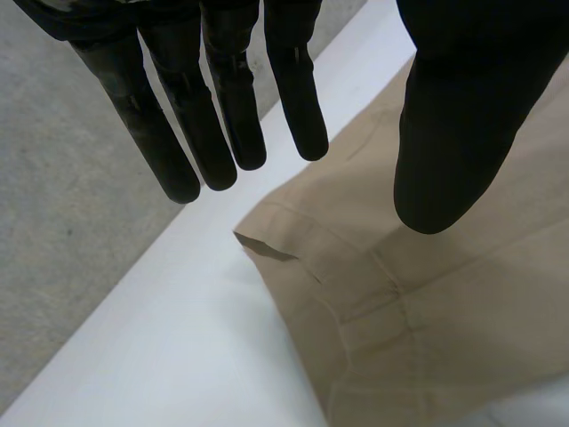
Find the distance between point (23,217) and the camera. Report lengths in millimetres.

It's roughly 463 mm from the lens.

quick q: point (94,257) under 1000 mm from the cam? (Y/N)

Y

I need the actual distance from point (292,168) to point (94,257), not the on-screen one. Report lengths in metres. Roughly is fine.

My estimate is 0.33 m.

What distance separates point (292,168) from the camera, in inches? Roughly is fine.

I'd say 16 in.

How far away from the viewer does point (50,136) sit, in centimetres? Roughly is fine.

47 cm.

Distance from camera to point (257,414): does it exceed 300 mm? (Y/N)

N

